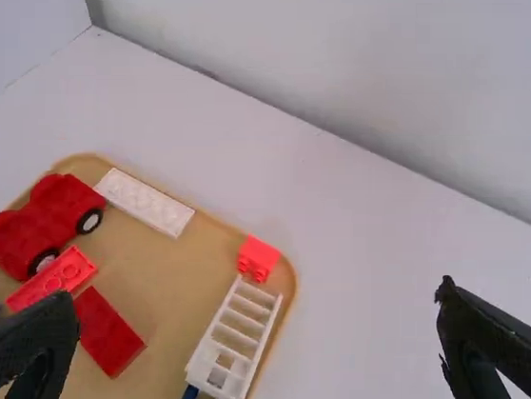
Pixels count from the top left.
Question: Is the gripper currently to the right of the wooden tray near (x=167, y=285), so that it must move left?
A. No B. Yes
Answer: B

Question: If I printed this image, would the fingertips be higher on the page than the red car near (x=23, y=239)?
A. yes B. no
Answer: B

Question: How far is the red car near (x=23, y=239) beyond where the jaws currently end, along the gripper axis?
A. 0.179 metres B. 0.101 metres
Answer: A

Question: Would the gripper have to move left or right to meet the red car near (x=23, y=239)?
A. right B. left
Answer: B

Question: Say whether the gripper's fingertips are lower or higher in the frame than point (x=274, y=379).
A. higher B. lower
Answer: A

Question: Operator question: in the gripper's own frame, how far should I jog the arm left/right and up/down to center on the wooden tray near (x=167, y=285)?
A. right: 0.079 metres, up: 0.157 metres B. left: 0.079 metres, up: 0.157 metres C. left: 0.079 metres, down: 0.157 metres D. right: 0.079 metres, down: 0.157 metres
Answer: C

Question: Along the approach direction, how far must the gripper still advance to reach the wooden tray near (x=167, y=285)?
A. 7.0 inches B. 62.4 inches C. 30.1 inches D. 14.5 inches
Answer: A

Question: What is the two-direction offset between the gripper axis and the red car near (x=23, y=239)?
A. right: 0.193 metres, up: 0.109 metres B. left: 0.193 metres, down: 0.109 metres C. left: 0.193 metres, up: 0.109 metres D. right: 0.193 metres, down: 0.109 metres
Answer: B

